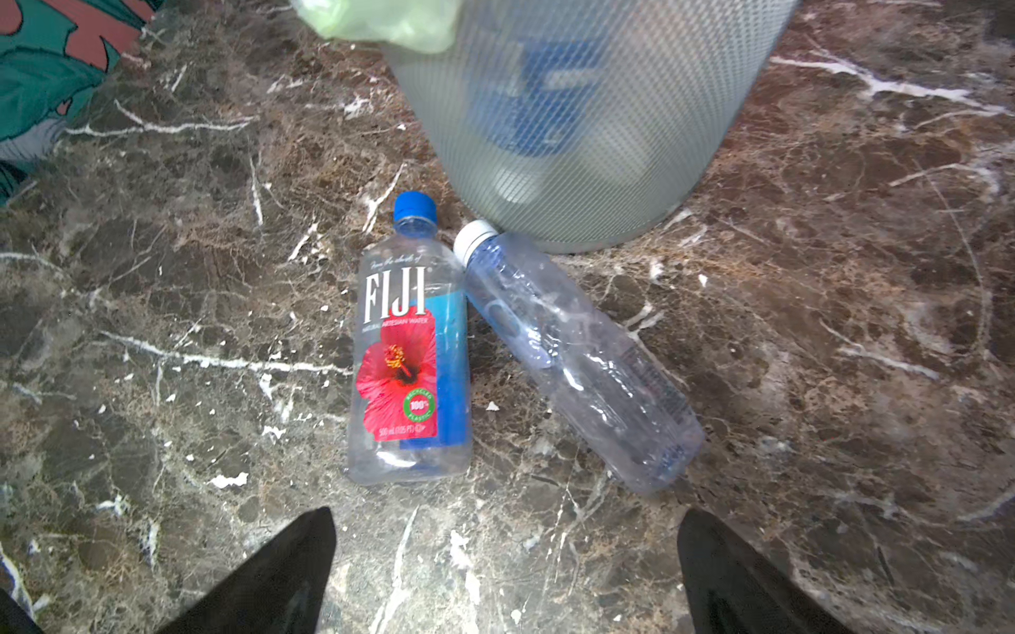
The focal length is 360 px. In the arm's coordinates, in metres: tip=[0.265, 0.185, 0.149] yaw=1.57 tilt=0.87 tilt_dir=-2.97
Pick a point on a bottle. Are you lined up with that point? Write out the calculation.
Bottle: at (590, 368)
Spot straight below the gripper: (544, 502)
Gap right in the picture ~ 0.032 m
Gap up in the picture ~ 0.062 m
Picture right, in the arm's axes = (cos(yaw), sin(yaw)) = (cos(1.57), sin(1.57)) = (0.001, 1.000)
Picture up, in the arm's axes = (-sin(yaw), cos(yaw)) = (-1.000, 0.001)
Move = gap right * picture right + gap up * picture up = 0.032 * (0.001, 1.000) + 0.062 * (-1.000, 0.001) = (-0.062, 0.032) m
Target = tip + move = (0.265, 0.185) + (-0.062, 0.032) = (0.203, 0.217) m
Distance to move = sqrt((-0.062)**2 + 0.032**2) = 0.070 m
Lined up (within 0.02 m)? 0.070 >= 0.02, so no
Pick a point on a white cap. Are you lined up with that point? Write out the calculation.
White cap: at (477, 232)
Spot straight below the gripper: (544, 502)
Gap right in the picture ~ -0.032 m
Gap up in the picture ~ 0.154 m
Picture right, in the arm's axes = (cos(yaw), sin(yaw)) = (cos(1.57), sin(1.57)) = (0.001, 1.000)
Picture up, in the arm's axes = (-sin(yaw), cos(yaw)) = (-1.000, 0.001)
Move = gap right * picture right + gap up * picture up = -0.032 * (0.001, 1.000) + 0.154 * (-1.000, 0.001) = (-0.154, -0.032) m
Target = tip + move = (0.265, 0.185) + (-0.154, -0.032) = (0.111, 0.153) m
Distance to move = sqrt((-0.154)**2 + (-0.032)**2) = 0.157 m
Lined up (within 0.02 m)? 0.157 >= 0.02, so no
